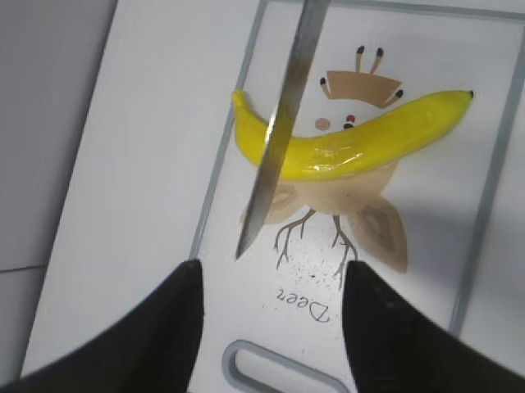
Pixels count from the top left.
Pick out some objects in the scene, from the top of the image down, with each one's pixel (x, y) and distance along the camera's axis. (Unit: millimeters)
- yellow banana: [407, 128], 283 mm
- white cutting board: [292, 310], 332 mm

